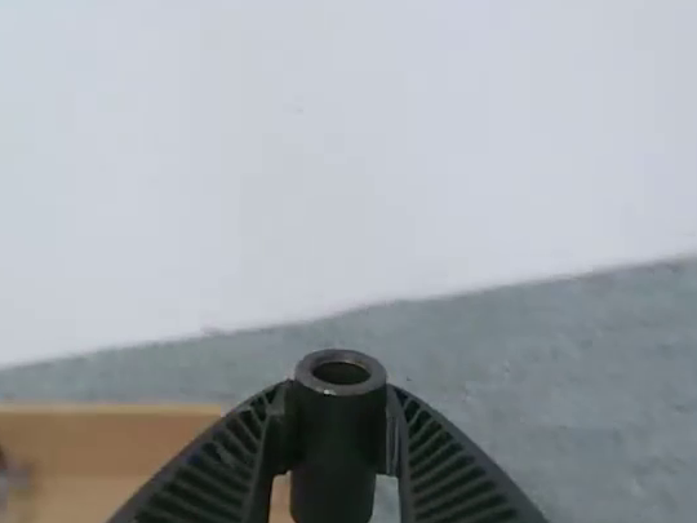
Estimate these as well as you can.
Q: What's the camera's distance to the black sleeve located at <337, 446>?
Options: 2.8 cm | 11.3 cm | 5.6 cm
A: 11.3 cm
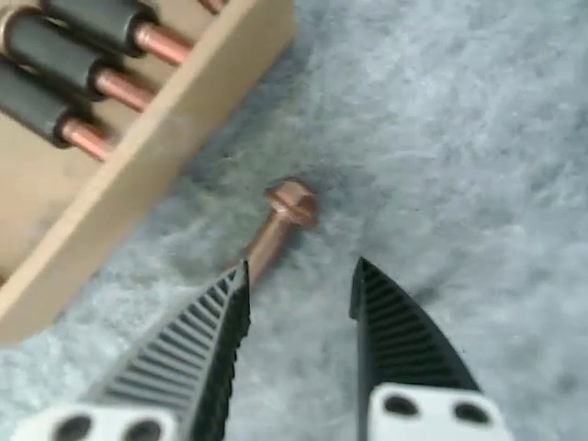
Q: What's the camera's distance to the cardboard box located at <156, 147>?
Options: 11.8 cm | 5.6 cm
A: 11.8 cm
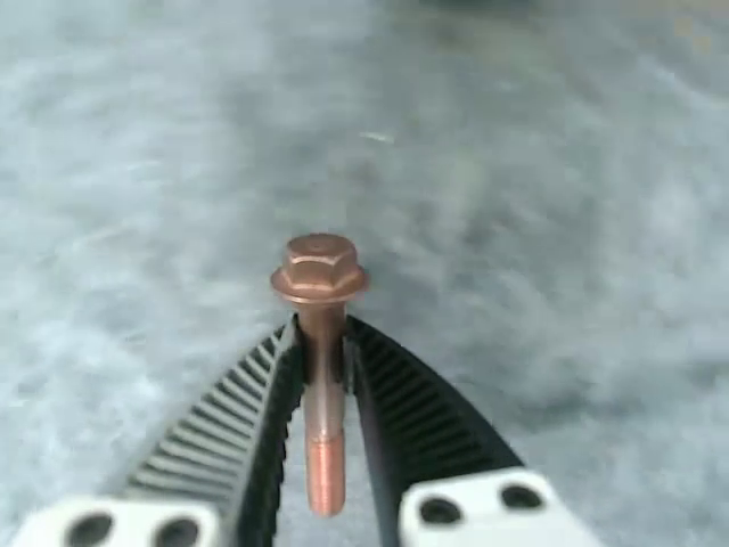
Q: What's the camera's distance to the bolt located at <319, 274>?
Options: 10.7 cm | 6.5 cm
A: 10.7 cm
